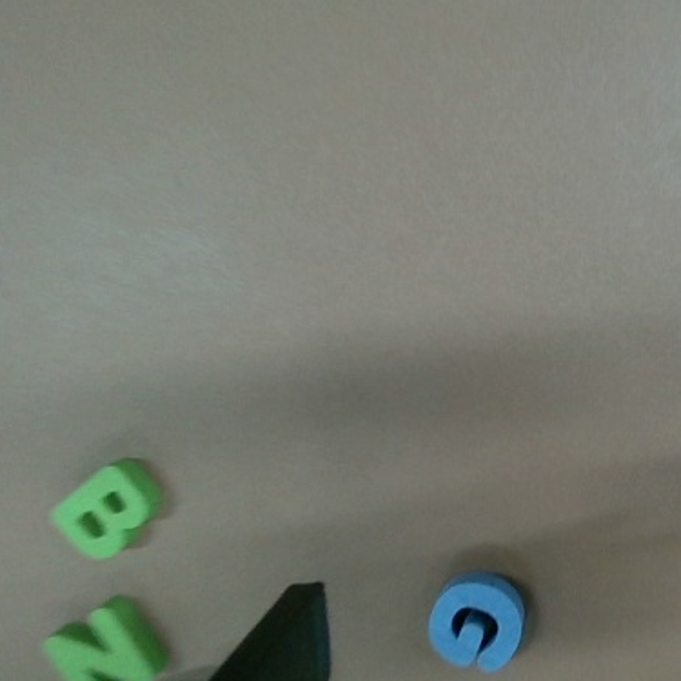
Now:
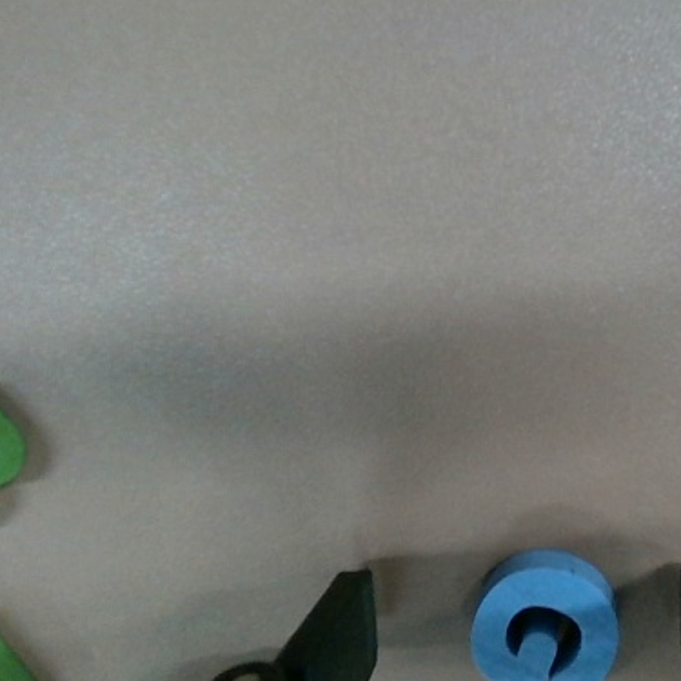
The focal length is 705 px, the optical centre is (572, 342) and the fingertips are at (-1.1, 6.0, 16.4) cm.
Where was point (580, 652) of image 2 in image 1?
[497, 638]
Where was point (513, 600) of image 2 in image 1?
[455, 603]
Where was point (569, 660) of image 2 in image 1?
[490, 642]
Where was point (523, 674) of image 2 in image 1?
[462, 650]
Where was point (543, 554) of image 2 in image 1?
[475, 574]
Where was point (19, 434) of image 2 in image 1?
[157, 489]
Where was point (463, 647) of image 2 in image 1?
[425, 632]
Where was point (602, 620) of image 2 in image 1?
[510, 618]
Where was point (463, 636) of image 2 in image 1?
[425, 625]
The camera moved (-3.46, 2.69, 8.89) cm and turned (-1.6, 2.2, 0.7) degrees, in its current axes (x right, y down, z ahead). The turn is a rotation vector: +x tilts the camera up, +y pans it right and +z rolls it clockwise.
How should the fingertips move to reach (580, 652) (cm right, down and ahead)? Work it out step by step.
In image 1: (497, 638)
Lens distortion: small
Without the rotation = (497, 638) rotated by (1.6, -2.2, -0.7) degrees = (474, 617)
Disparity in x = 474 - 580 = -106 px
Pixels from centre = 474 - 572 = -98 px
Depth = (focal length × move right - pixels from centre × move ahead) / disparity = (705 × (-3.46) - (-98) × 8.89) / (-106) = (-2439.3 - (-871.22)) / (-106) = -1568.08 / (-106) = 14.8 cm
Right of the camera = (x - centre x) × depth / focal length = (580 - 572) × 14.8 / 705 = 0.2 cm
Down from the camera = (y - centre y) × depth / focal length = (652 - 342) × 14.8 / 705 = 6.5 cm
From the fingertips = (right, down, depth) - fingertips = (0.2, 6.5, 14.8) - (-1.1, 6.0, 16.4) = (1.3, 0.5, -1.6) cm
If I closed now, would that point be between the fingertips? yes
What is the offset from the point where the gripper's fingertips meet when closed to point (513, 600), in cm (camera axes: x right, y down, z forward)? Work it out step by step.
In image 1: (455, 603)
Lens distortion: small
Without the rotation = (455, 603) rotated by (1.6, -2.2, -0.7) degrees = (431, 584)
Disparity in x = 431 - 513 = -82 px
Pixels from centre = 431 - 572 = -141 px
Depth = (focal length × move right - pixels from centre × move ahead) / disparity = (705 × (-3.46) - (-141) × 8.89) / (-82) = (-2439.3 - (-1253.49)) / (-82) = -1185.81 / (-82) = 14.5 cm
Right of the camera = (x - centre x) × depth / focal length = (513 - 572) × 14.5 / 705 = -1.2 cm
Down from the camera = (y - centre y) × depth / focal length = (600 - 342) × 14.5 / 705 = 5.3 cm
From the fingertips = (right, down, depth) - fingertips = (-1.2, 5.3, 14.5) - (-1.1, 6.0, 16.4) = (-0.1, -0.7, -1.9) cm
If I closed now, would that point be between the fingertips? yes
